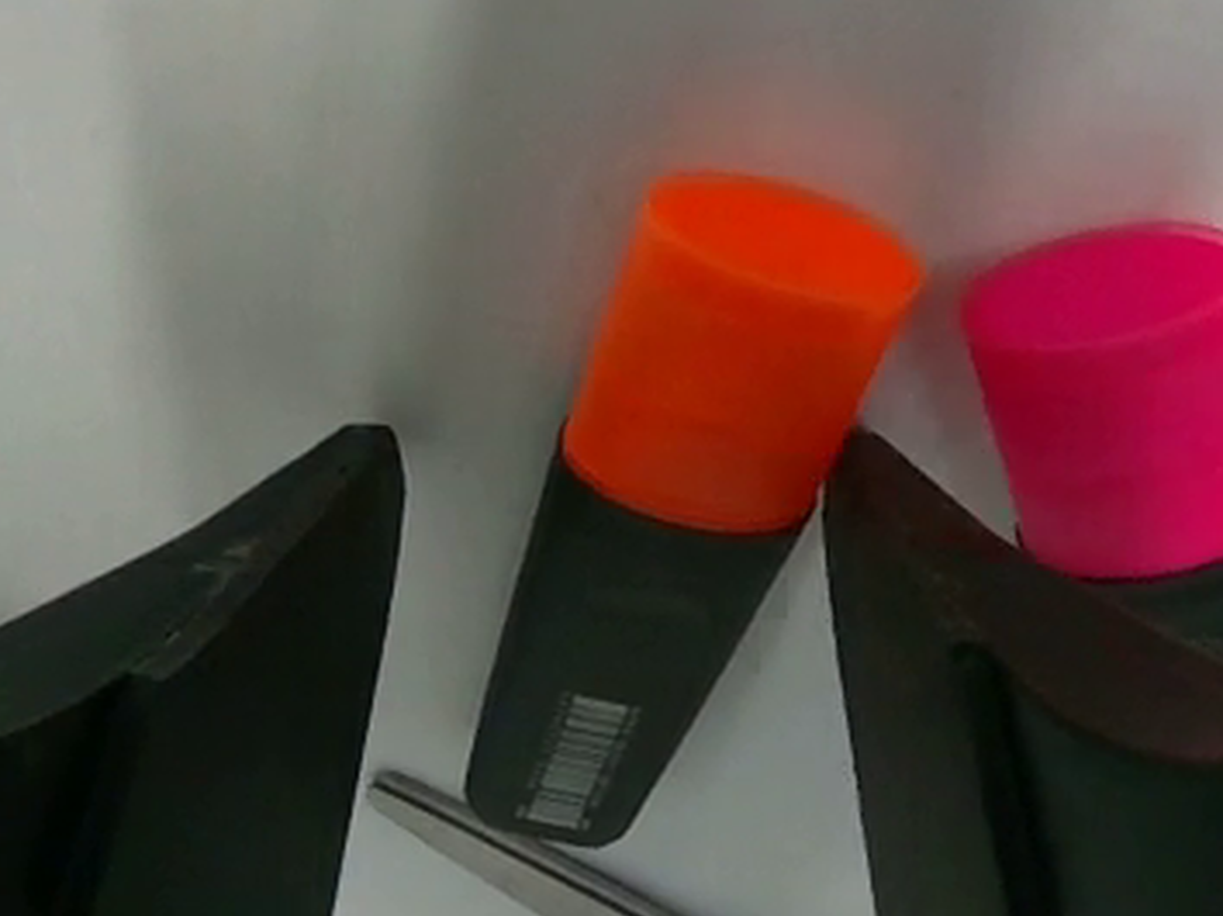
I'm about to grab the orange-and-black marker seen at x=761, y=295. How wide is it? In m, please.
Somewhere near 0.026 metres.
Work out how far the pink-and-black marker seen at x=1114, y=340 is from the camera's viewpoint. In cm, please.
Approximately 12.1 centimetres.
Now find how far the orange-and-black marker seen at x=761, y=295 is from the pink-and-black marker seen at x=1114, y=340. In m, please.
Estimated: 0.032 metres.
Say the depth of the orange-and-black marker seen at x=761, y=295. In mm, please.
The orange-and-black marker seen at x=761, y=295 sits about 119 millimetres away.
